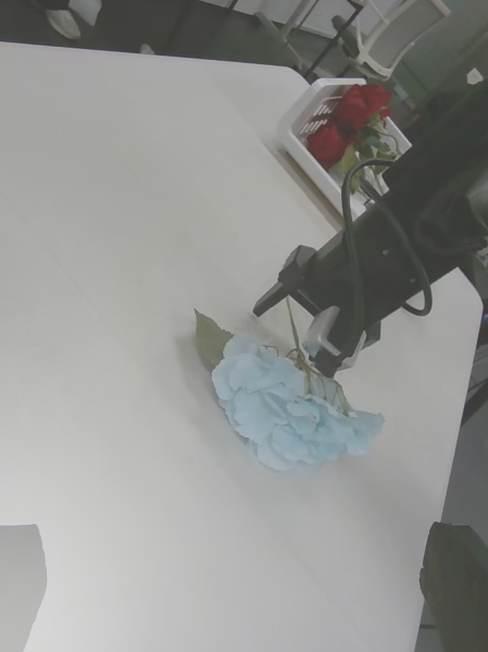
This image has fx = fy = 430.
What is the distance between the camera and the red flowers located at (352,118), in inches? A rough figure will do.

29 in

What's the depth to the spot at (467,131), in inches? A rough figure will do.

11 in

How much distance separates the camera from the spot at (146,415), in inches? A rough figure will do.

13 in

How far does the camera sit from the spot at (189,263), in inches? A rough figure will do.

18 in

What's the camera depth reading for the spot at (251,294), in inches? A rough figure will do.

19 in

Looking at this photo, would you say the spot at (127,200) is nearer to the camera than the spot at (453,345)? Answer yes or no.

yes

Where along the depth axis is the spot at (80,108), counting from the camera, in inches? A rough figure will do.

19 in

